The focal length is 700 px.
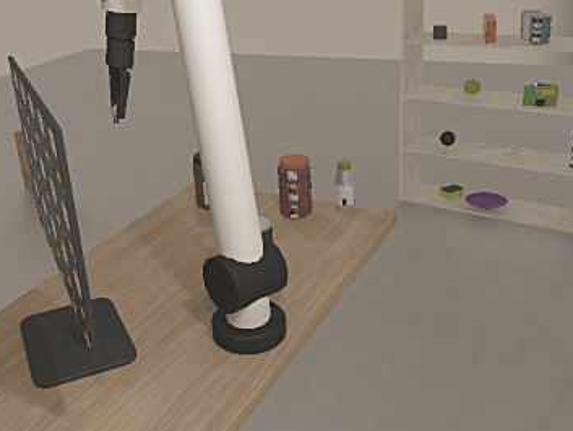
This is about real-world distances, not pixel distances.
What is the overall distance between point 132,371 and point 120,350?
51 mm

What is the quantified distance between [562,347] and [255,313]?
145.6cm

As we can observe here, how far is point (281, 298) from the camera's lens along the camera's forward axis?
1.289m

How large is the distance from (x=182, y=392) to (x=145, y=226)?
60.9cm

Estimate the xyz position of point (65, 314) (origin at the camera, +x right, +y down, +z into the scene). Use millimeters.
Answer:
(-399, 180, 1241)

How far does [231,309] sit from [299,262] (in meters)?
0.327

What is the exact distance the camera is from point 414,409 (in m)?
2.018

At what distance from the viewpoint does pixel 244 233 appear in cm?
108.4

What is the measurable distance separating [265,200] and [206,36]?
0.742 metres

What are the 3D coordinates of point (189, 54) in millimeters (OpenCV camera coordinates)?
(-142, -234, 1002)

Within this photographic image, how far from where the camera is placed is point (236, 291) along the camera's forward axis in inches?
42.46

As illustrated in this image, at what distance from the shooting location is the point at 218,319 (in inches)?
45.97

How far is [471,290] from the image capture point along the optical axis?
8.455 ft

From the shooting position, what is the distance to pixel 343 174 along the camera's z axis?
158.4cm

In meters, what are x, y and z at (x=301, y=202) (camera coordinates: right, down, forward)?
(0.032, -0.029, 1.574)

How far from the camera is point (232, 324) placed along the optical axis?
3.770 feet

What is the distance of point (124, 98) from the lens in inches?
49.77
